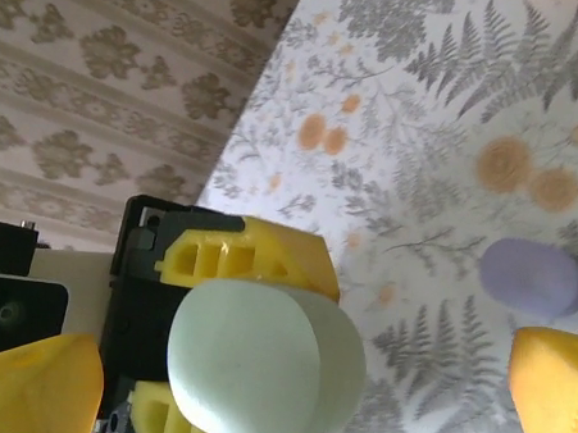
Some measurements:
Question for the scene: gripper goes 300 mm ahead in its facing direction — is the small lavender oval case at pixel (x=528, y=274) still beyond it? Reply YES or NO.

NO

Relative to the gripper, how far over to the left or right is the small lavender oval case at pixel (x=528, y=274), in mm?

right 131 mm

